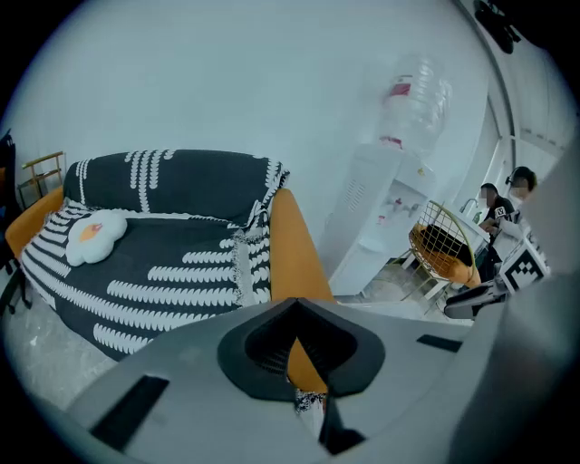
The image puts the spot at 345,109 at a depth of 45.3 cm.
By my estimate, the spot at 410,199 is 43.6 cm from the camera.
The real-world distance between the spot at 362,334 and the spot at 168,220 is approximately 68.8 cm.
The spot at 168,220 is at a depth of 45.3 cm.
